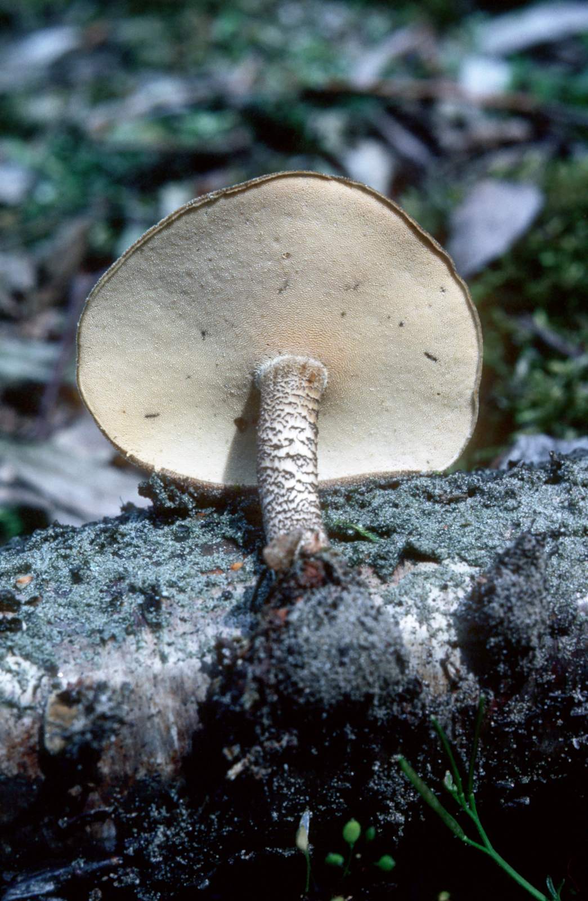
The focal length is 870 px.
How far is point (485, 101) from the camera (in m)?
0.303
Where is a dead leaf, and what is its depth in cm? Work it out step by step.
Location: (490, 222)
Opposite edges: (453, 259), (529, 184)
Apparent span = sqrt((529 - 453)**2 + (259 - 184)**2) = 107 px
True span ~ 2.9 cm
Depth = focal length * true span / apparent span = 870 * 2.9 / 107 = 23.6 cm
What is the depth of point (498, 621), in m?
0.110
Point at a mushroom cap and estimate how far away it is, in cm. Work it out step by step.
Location: (269, 310)
Opposite edges: (77, 337), (477, 329)
Apparent span = sqrt((477 - 77)**2 + (337 - 329)**2) = 400 px
True span ~ 6.1 cm
Depth = focal length * true span / apparent span = 870 * 6.1 / 400 = 13.3 cm
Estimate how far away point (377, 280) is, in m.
0.128
